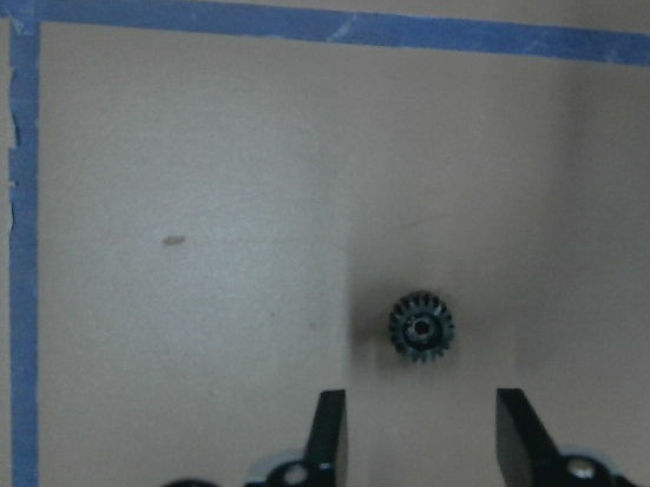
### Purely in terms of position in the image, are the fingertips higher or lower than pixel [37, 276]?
The fingertips are lower in the image.

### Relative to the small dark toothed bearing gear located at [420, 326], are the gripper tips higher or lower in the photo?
In the photo, the gripper tips appear lower than the small dark toothed bearing gear located at [420, 326].

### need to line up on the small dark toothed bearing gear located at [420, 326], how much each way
That's 0.1in to the right and 0.8in up.

